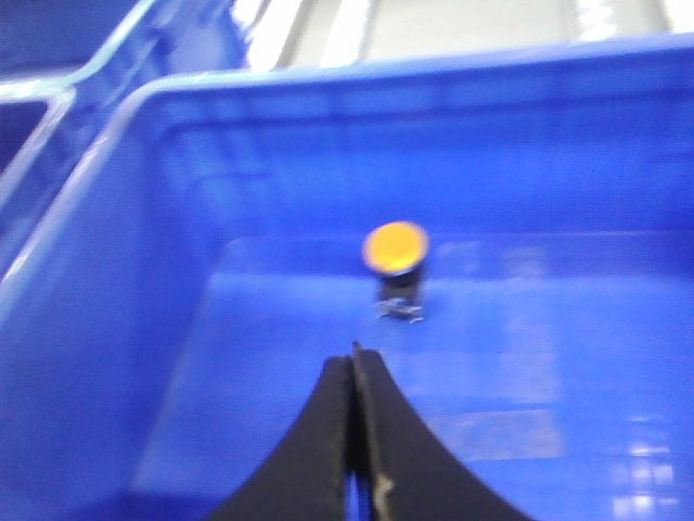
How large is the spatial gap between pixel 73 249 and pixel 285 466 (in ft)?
0.91

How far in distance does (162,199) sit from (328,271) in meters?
0.14

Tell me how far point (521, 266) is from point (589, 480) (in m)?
0.16

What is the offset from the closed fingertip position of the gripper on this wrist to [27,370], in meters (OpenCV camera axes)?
(-0.165, 0.031, 0.160)

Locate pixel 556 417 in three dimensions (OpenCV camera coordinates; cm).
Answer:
(13.8, 11.0, 34.9)

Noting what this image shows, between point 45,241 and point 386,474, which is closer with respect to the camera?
point 386,474

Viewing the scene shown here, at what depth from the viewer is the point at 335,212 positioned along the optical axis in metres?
0.44

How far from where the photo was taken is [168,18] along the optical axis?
494 millimetres

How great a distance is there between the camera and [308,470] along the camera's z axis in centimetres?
7.2

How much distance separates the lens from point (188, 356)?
421 millimetres

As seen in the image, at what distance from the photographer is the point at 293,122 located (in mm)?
373

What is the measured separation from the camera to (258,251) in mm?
473

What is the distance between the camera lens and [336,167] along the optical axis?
401mm

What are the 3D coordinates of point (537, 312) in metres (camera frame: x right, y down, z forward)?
(0.142, 0.047, 0.394)

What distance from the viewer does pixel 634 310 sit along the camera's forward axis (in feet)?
1.25

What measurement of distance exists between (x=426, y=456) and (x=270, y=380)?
1.114 feet

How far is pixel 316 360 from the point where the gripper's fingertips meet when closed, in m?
0.29

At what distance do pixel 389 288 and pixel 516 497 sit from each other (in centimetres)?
15.3

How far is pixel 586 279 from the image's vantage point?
40.1cm

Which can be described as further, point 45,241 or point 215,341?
point 215,341

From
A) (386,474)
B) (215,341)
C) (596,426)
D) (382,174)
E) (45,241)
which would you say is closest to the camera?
(386,474)

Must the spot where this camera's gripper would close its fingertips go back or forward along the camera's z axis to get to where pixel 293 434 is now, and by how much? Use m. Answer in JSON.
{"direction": "back", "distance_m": 0.034}

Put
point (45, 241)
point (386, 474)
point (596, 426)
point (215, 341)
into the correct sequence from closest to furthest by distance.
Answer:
point (386, 474) < point (45, 241) < point (596, 426) < point (215, 341)

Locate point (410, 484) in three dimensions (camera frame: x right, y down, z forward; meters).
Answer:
(0.008, 0.030, 0.068)

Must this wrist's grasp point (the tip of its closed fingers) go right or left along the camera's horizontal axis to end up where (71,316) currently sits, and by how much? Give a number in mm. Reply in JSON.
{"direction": "left", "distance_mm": 158}

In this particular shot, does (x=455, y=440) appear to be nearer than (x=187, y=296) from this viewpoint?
Yes

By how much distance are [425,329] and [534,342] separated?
77 mm
